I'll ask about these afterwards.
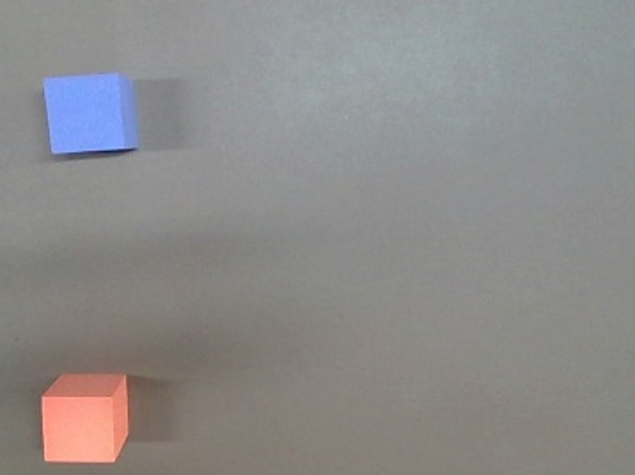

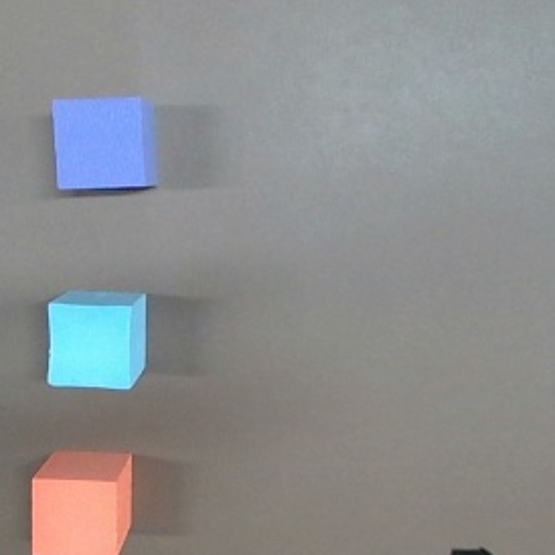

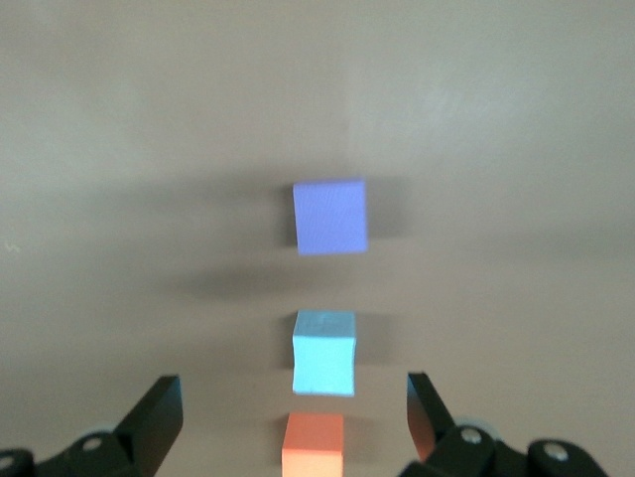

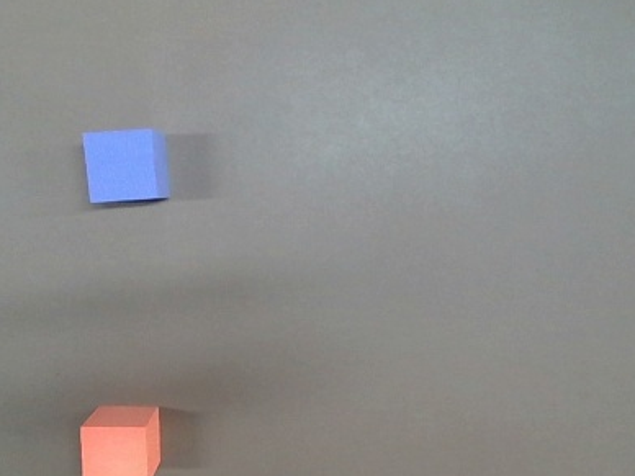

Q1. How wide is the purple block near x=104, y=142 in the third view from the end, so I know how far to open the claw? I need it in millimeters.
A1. 66 millimetres

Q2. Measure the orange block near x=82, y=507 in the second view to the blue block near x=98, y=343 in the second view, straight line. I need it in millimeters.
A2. 124 millimetres

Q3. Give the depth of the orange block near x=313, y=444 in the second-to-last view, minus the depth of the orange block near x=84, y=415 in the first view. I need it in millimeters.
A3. -185 millimetres

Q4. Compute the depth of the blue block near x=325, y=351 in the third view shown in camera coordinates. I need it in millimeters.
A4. 359 millimetres

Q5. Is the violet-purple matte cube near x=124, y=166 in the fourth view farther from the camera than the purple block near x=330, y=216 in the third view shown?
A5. Yes

